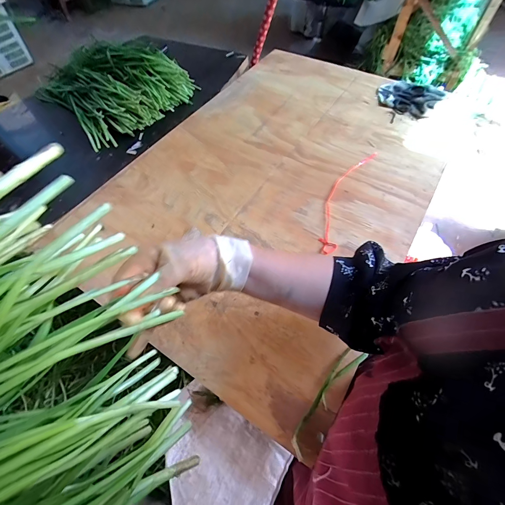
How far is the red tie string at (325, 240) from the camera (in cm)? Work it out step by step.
Edge pixels: (366, 156), (325, 254)
Physical size: about 21.7 cm
Size in pixels = sqrt((366 - 325)^2 + (254 - 156)^2) = 106 px
Focal length: about 280 px
Distance from the camera = focal length * physical size / size in pixels = 280 * 21.7 / 106 = 57.3 cm
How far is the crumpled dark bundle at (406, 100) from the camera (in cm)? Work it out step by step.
Edge pixels: (377, 88), (444, 99)
Physical size: about 17.3 cm
Size in pixels = sqrt((444 - 377)^2 + (99 - 88)^2) = 68 px
Distance from the camera = focal length * physical size / size in pixels = 280 * 17.3 / 68 = 71.2 cm
